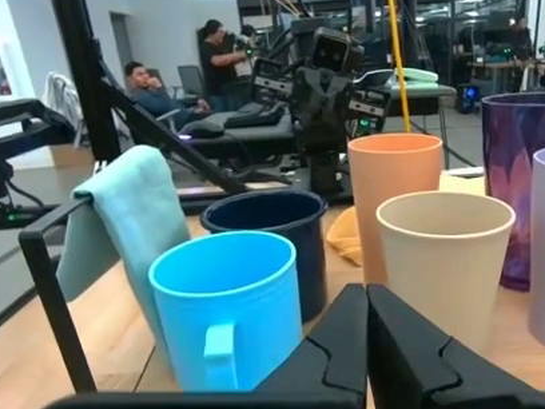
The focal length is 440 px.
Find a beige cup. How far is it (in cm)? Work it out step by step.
Location: (432, 267)
Edges: (384, 251), (498, 277)
Apparent size = √((498 − 384)² + (277 − 251)²) = 117 px
Real size ≈ 6.8 cm
Depth = focal length × real size / apparent size = 440 × 6.8 / 117 = 25.6 cm
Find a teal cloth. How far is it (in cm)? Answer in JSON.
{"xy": [132, 225], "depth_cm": 28.5}
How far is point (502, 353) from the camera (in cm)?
30.2
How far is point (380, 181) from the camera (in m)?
0.324
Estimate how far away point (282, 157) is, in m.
1.228
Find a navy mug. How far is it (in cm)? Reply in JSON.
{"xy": [283, 211], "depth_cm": 39.2}
